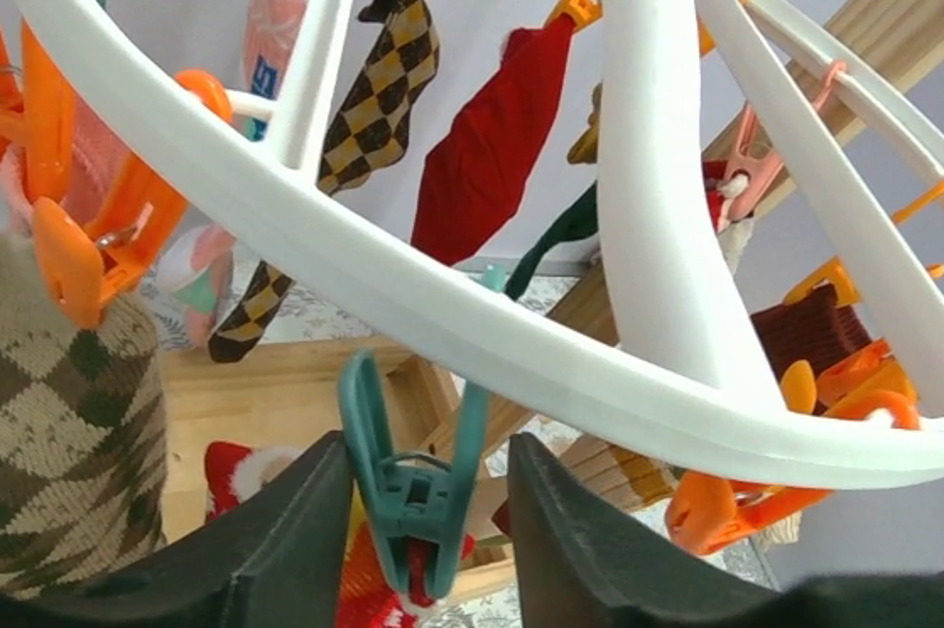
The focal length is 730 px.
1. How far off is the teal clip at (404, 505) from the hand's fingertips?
Looks like 0.014 meters.
